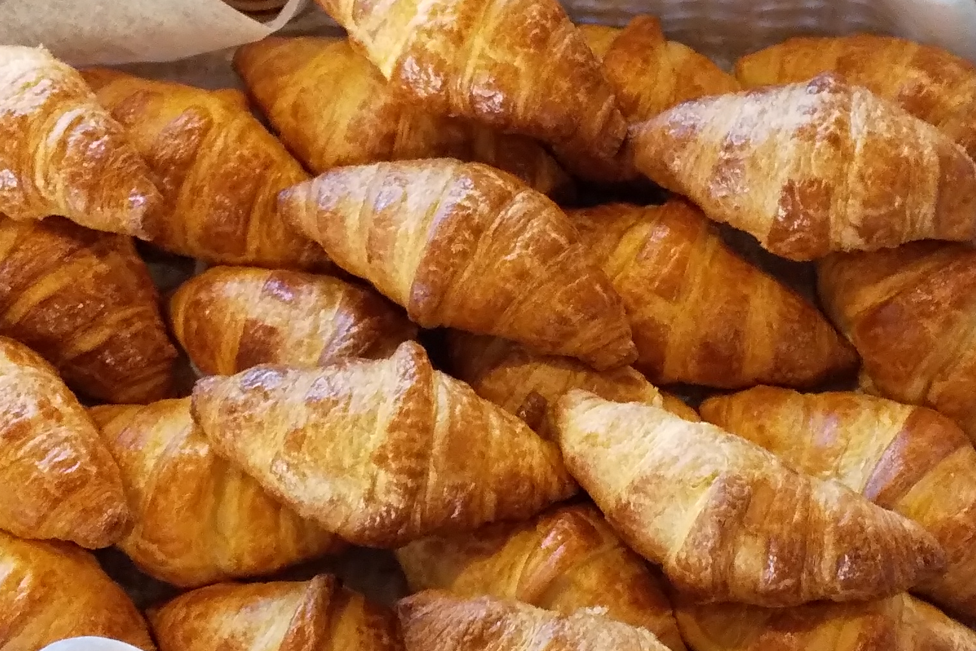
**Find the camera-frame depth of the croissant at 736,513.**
45.1 cm.

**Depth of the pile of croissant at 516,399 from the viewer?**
50.1 cm.

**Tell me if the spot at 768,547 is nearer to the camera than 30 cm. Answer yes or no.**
No.

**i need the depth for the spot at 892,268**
50.6 cm.

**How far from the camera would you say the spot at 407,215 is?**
47.6 cm.

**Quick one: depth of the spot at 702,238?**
51.1 cm.

